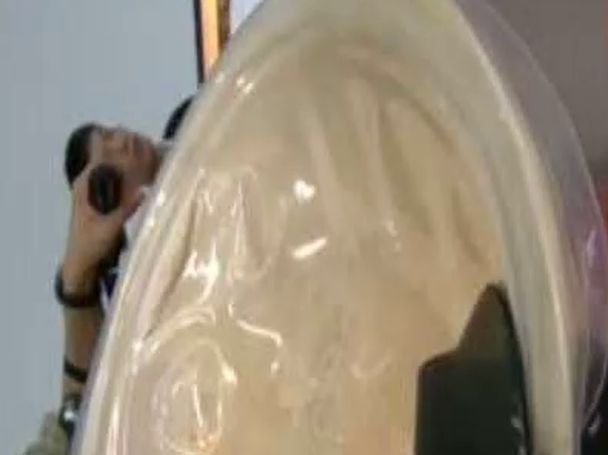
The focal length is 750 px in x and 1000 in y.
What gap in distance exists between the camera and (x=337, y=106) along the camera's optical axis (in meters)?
0.188

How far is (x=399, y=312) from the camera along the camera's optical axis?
17.5 cm

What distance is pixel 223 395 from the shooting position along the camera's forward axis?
0.690 ft

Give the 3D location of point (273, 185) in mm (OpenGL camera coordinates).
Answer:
(-7, 8, -208)

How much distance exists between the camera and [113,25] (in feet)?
11.381

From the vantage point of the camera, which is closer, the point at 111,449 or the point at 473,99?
the point at 473,99

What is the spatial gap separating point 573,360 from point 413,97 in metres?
0.066

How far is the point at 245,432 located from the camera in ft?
0.665

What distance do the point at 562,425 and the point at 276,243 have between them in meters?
0.112

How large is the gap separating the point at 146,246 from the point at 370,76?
0.092m

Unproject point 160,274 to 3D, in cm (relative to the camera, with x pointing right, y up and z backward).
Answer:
(-4.1, -1.1, -23.4)

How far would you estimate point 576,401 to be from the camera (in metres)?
0.108

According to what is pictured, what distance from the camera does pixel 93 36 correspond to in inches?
135.84

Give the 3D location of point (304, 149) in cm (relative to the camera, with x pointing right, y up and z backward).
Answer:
(0.1, 1.5, -19.9)

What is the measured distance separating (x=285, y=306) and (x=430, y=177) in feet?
0.185

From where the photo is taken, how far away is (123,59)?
134.21 inches

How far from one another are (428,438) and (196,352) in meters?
0.122

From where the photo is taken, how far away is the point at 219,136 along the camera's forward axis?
0.729 ft

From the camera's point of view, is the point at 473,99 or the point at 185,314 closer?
the point at 473,99

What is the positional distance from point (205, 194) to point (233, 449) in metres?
0.057
